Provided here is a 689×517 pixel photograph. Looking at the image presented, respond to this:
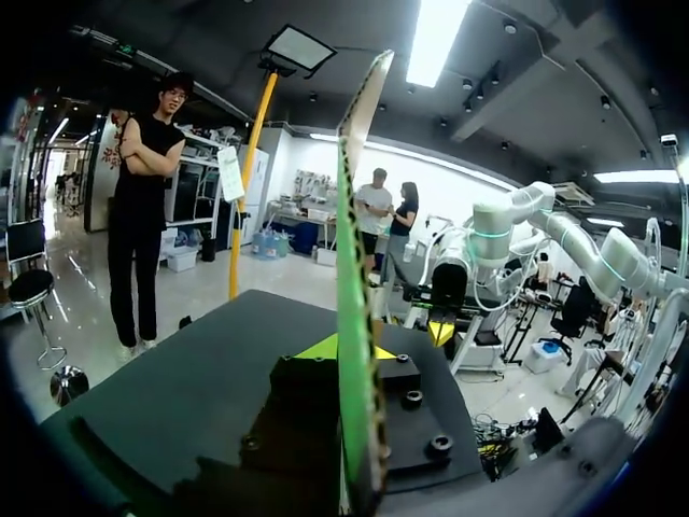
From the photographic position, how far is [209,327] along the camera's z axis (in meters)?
0.477

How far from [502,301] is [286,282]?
97.35 inches

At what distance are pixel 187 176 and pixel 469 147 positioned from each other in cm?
505.0

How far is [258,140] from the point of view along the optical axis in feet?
13.909

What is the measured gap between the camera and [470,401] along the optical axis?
1.227m

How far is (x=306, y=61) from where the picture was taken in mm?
812

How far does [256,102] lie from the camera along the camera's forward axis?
11.769ft

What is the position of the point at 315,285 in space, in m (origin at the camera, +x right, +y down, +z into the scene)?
(-0.405, 0.444, 2.996)

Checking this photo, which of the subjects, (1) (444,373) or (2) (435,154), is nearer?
(1) (444,373)

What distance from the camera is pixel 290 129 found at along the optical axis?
4424 mm

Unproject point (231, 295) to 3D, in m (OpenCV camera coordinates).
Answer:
(-0.547, 0.206, 0.979)

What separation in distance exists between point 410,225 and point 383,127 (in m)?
2.535

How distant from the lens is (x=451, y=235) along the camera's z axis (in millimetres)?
594

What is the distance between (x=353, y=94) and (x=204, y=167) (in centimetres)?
300.7

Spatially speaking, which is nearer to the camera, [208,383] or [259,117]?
[208,383]

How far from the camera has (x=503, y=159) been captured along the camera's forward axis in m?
3.793

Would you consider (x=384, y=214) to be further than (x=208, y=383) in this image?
Yes

